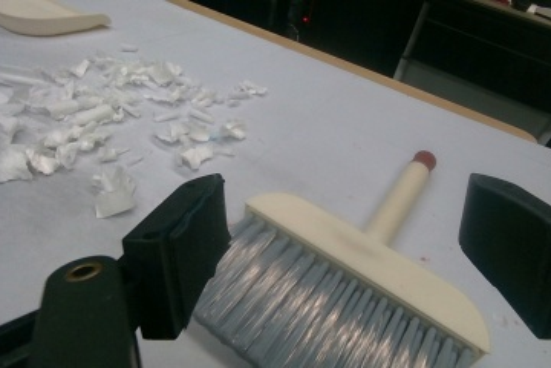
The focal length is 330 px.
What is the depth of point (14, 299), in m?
0.161
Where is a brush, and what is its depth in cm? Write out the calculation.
Location: (317, 299)
Edge pixels: (202, 324), (419, 265)
Size in pixels = √((419 − 202)² + (324 − 265)²) = 225 px
Actual size ≈ 12.4 cm
Distance from the camera = focal length × actual size ÷ size in pixels = 330 × 12.4 ÷ 225 = 18.2 cm
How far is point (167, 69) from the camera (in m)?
0.373
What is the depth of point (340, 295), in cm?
17.9
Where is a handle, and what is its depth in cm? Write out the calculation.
Location: (389, 216)
Edge pixels: (390, 189), (414, 203)
Size in pixels = √((414 − 390)² + (203 − 189)²) = 28 px
Actual size ≈ 2.3 cm
Distance from the camera = focal length × actual size ÷ size in pixels = 330 × 2.3 ÷ 28 = 27.1 cm
